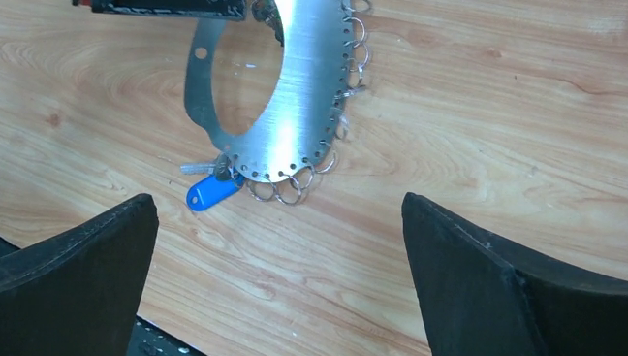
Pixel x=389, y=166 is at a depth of 286 mm.
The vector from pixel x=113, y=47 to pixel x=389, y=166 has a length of 272 mm.
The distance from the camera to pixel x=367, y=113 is 296 mm.
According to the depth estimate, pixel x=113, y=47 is 364 mm from the camera.
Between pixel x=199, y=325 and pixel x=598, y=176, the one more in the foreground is pixel x=598, y=176.
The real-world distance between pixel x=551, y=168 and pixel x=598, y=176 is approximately 24 mm.
